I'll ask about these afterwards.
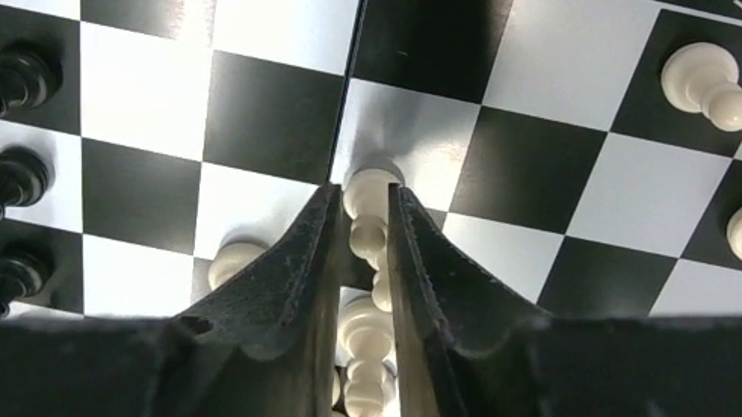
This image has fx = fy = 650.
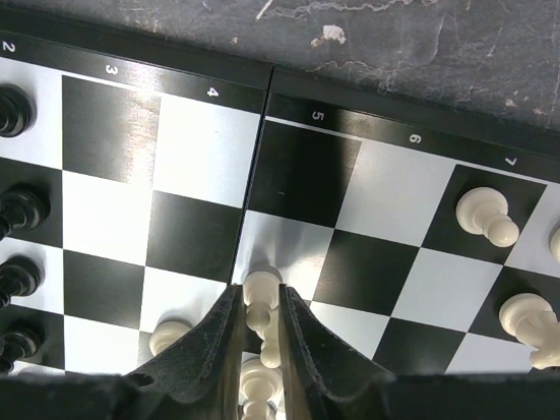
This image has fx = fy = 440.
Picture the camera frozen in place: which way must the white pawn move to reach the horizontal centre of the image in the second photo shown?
Left.

